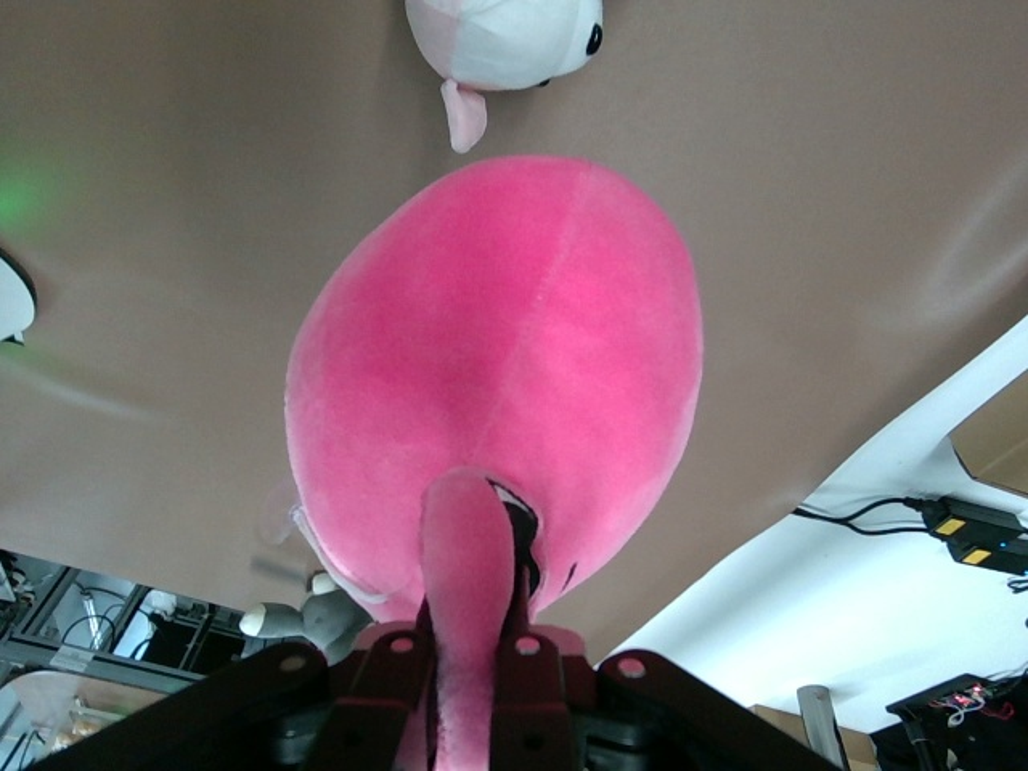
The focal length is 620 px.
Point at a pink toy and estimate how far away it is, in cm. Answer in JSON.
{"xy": [501, 349], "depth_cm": 16.7}
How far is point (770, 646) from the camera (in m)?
1.132
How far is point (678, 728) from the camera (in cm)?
9.6
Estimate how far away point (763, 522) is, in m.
0.834
